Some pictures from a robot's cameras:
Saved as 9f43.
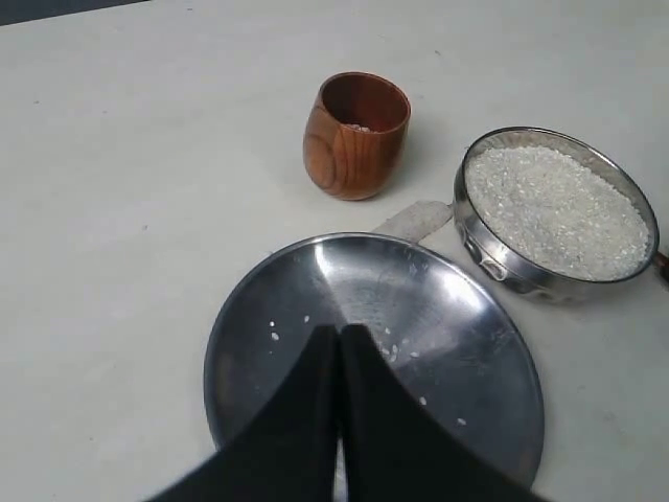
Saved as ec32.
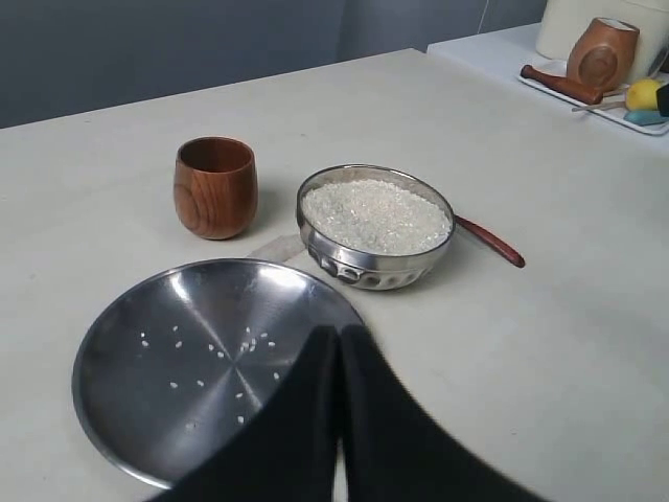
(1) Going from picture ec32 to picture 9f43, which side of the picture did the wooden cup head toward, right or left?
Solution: right
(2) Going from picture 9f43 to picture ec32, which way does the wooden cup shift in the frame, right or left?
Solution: left
